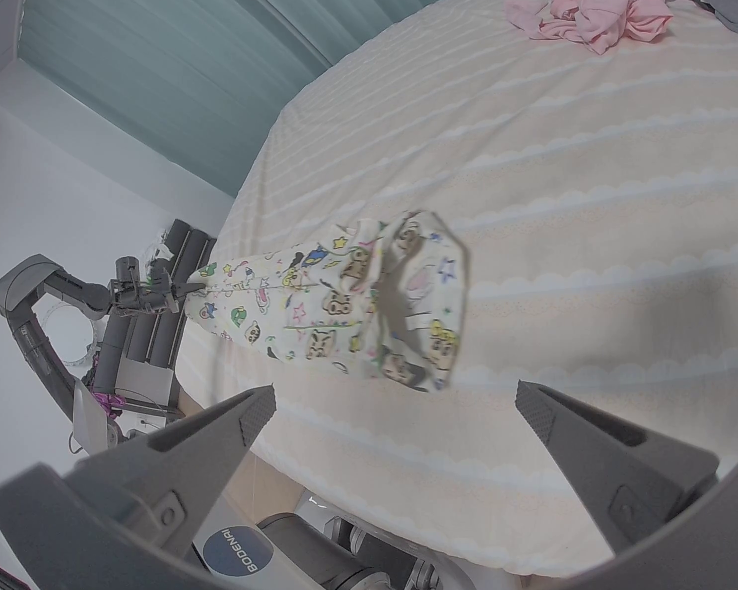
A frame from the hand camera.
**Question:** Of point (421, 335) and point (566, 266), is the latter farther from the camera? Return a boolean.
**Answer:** False

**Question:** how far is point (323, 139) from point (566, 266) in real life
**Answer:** 640 millimetres

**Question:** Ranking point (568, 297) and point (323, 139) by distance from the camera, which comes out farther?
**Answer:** Point (323, 139)

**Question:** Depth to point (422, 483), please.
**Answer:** 203 millimetres

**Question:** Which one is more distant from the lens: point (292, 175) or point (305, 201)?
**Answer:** Point (292, 175)

